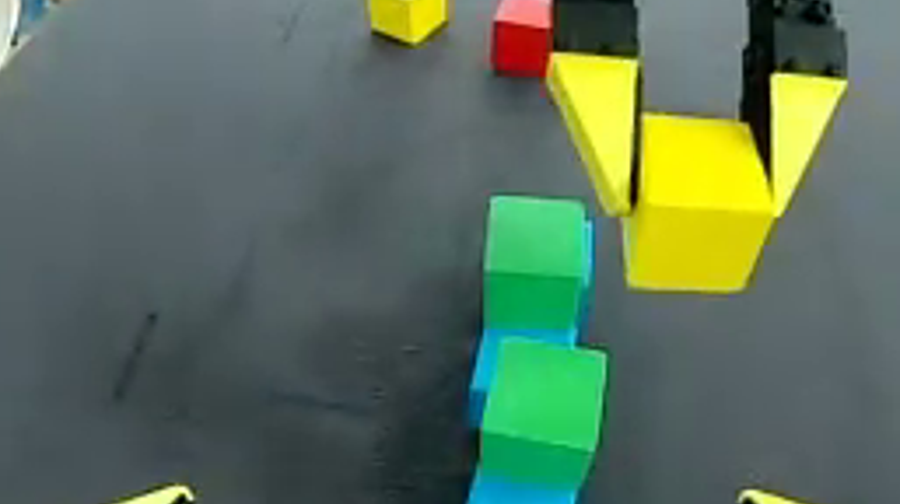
gripper aperture needed for the green cube located at (548, 393)? No need to be exact.
Answer: 1 inch
At what distance from the camera does the red cube located at (523, 15) appear?
a. 22 inches
b. 36 inches
c. 14 inches
Answer: c
